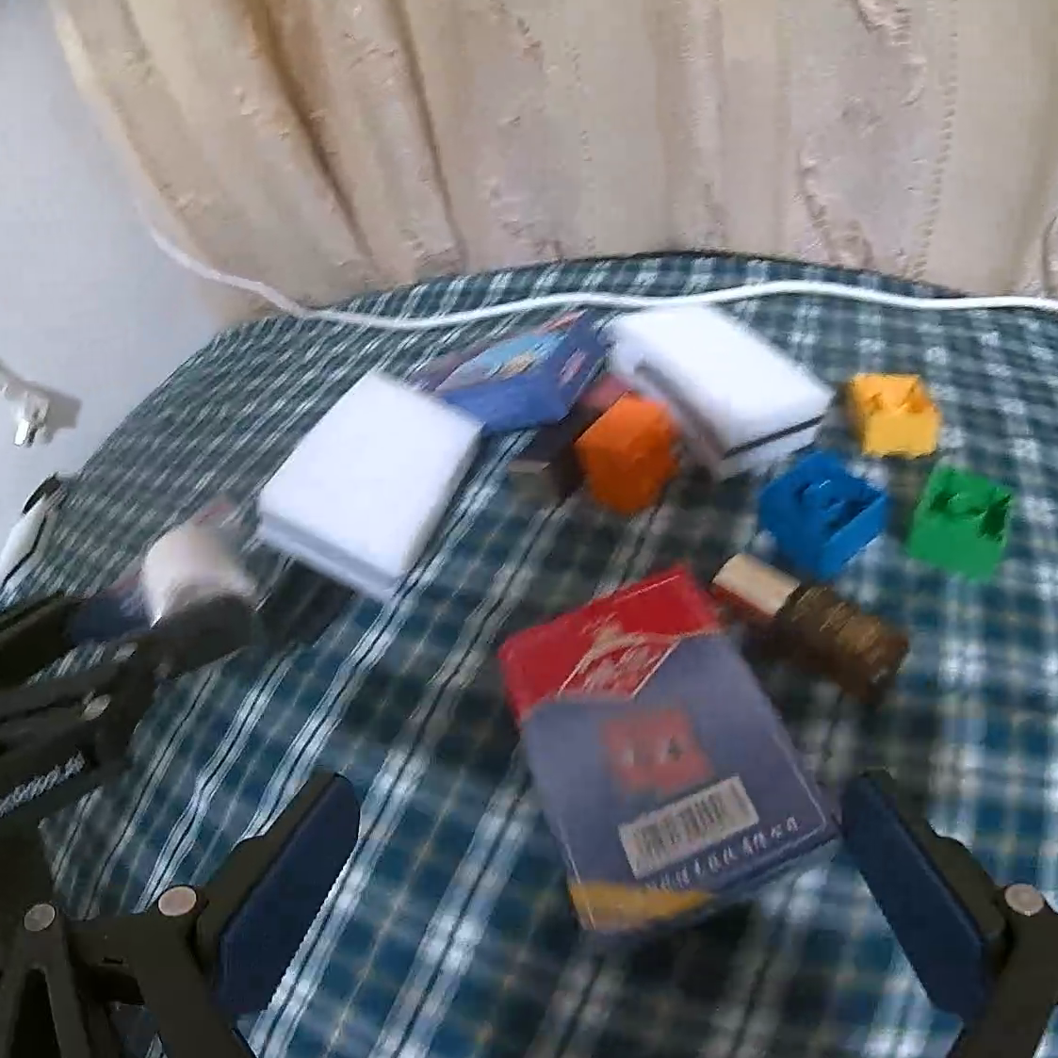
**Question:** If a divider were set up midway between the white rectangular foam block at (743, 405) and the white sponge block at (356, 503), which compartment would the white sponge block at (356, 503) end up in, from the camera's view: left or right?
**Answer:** Left

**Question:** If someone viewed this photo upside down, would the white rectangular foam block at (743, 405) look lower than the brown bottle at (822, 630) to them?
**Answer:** Yes

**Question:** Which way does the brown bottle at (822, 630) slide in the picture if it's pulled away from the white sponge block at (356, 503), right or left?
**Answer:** Right

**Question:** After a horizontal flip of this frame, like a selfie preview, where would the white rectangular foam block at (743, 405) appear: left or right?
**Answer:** Left

